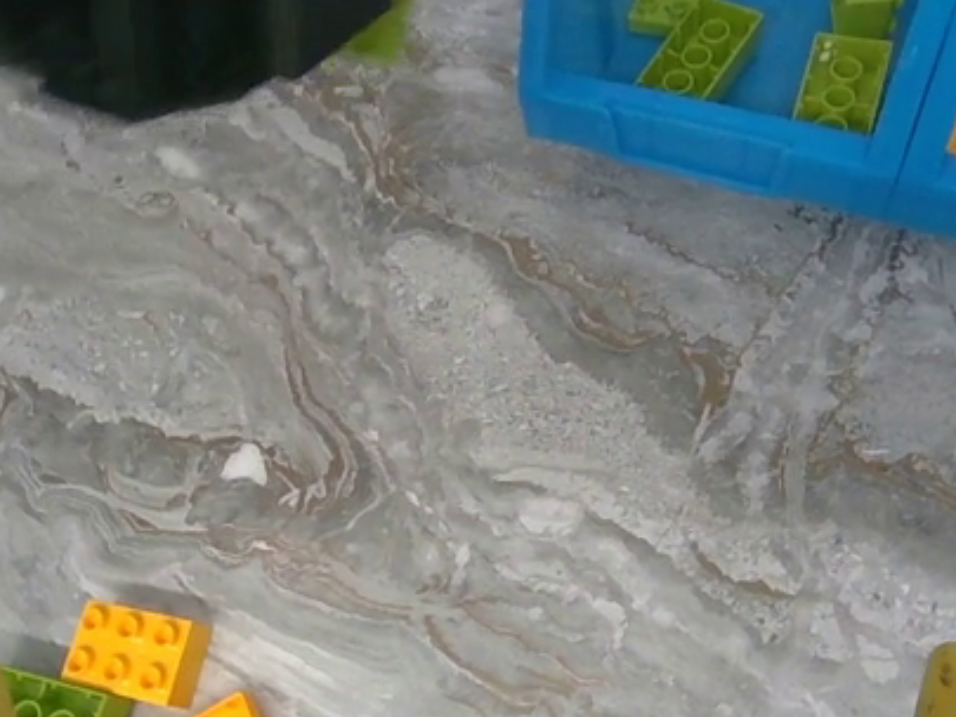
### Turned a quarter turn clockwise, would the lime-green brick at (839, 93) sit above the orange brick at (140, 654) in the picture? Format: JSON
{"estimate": "no"}

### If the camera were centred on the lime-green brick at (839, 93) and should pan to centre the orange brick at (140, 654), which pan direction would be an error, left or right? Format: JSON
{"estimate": "right"}

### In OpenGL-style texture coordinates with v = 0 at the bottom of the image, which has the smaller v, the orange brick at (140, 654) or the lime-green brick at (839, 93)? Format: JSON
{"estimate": "the orange brick"}

